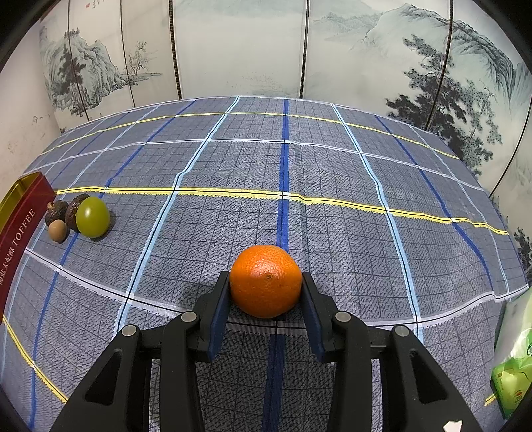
To place the orange tangerine at the green fruit at (92, 217), which direction across the image would it travel, left or right?

left

Is the orange tangerine narrow enough to fit between fingers with a 2.2 cm opening? Return a boolean.

false

